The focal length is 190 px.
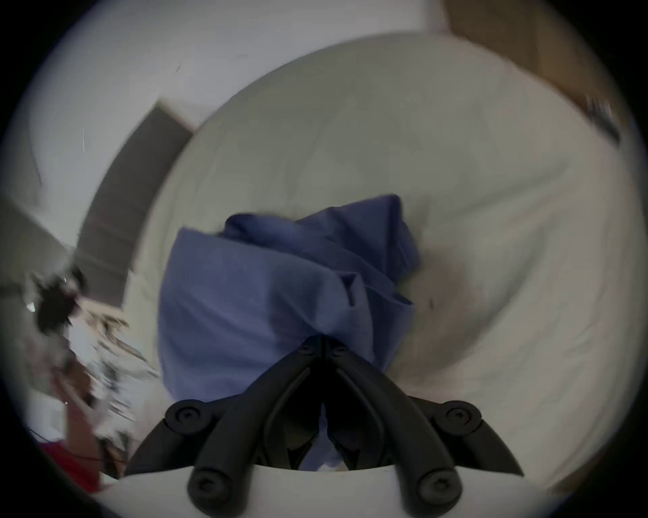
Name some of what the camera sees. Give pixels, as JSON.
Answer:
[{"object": "blue cloth", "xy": [280, 287]}]

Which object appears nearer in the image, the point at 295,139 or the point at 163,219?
the point at 295,139

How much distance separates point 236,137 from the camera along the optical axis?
0.932 feet

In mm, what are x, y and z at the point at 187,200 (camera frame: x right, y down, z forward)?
(-272, -118, 310)

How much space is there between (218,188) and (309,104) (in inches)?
6.89

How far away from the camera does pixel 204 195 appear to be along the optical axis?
0.869 feet

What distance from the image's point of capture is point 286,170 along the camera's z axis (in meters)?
0.176

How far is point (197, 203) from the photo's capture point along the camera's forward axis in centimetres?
26.9

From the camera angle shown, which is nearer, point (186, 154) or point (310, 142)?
point (310, 142)

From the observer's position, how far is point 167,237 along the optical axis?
0.327m

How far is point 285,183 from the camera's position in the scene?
17.2 cm

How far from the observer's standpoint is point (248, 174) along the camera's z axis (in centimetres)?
20.7

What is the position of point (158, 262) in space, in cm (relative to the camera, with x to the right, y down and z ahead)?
(-37.6, 0.8, 33.0)

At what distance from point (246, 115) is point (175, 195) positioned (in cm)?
28.4

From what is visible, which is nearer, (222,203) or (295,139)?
(295,139)

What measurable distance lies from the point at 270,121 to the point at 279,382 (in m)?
0.317

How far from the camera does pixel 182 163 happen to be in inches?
20.64

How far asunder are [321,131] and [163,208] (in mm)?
591
